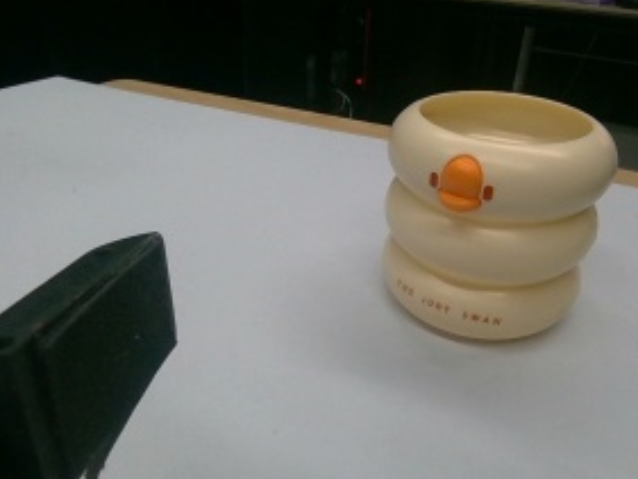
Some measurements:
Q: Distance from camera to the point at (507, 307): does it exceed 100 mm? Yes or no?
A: Yes
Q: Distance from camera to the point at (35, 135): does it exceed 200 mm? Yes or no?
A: Yes
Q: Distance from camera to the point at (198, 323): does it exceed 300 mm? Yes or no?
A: No
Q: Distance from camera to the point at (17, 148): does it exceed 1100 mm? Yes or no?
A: No
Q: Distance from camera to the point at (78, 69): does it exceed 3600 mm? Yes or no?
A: No
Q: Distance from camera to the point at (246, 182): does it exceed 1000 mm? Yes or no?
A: No
